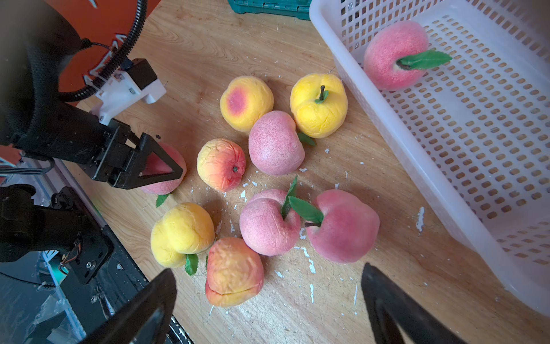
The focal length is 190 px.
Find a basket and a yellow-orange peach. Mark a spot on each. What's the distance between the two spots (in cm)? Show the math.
Basket: at (463, 127), depth ≈ 24.5 cm
Yellow-orange peach: at (235, 268), depth ≈ 21.5 cm
Difference in the image plane ≈ 32.3 cm
Depth difference = 24.5 - 21.5 = 3.0 cm
Straight-line distance = √(difference in the image plane² + depth difference²) = √(32.3² + 3.0²) = 32.4 cm
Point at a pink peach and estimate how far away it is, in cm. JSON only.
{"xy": [270, 233], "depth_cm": 20.7}
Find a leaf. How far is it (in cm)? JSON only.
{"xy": [430, 59], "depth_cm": 21.2}
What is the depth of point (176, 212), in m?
0.248
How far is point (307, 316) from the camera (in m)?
0.236
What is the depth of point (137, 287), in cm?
30.8
